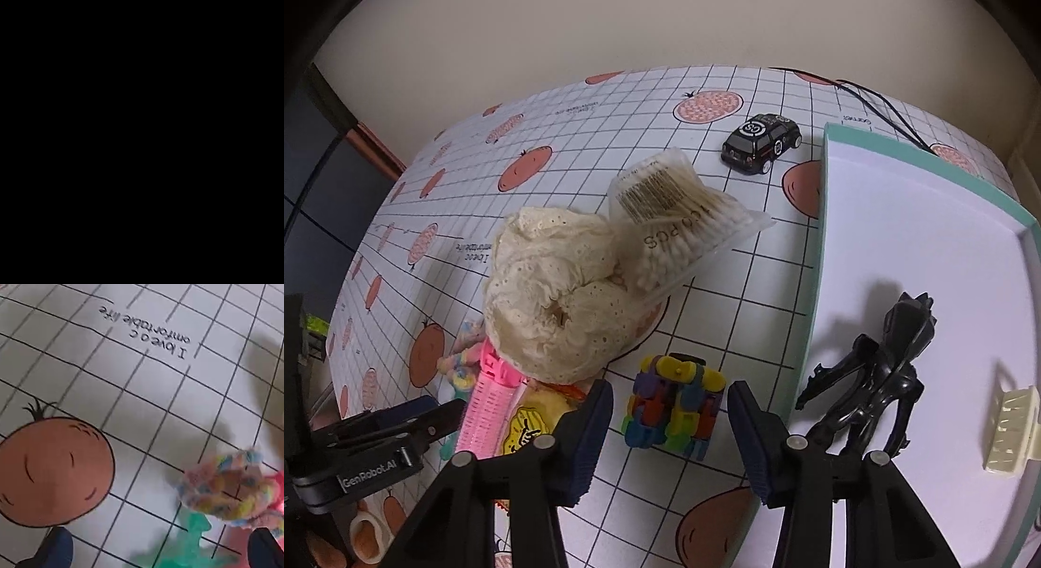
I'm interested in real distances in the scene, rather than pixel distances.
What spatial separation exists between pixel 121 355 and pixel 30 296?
0.075 m

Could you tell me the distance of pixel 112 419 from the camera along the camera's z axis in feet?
0.508

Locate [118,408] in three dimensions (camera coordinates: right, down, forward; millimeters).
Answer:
(-13, -10, 158)

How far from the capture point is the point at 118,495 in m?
0.142

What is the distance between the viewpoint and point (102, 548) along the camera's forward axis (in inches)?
5.16

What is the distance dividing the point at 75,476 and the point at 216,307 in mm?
161

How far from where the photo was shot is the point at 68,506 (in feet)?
0.436

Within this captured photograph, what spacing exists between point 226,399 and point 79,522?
11.5 cm

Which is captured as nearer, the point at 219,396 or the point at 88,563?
the point at 88,563

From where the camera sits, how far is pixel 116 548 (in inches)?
5.23

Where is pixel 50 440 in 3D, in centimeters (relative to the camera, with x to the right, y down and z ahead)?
(-4.7, 0.7, 14.1)

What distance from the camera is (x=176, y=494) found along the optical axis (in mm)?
150

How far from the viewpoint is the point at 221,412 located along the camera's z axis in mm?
174

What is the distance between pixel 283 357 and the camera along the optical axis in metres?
0.203

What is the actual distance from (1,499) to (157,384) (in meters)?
0.106

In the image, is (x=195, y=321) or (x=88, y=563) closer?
(x=88, y=563)

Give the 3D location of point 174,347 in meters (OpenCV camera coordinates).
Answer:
(0.020, -0.051, 0.181)

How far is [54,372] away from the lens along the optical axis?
0.155 metres

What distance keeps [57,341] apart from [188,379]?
3.26 inches

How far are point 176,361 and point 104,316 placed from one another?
5.4cm
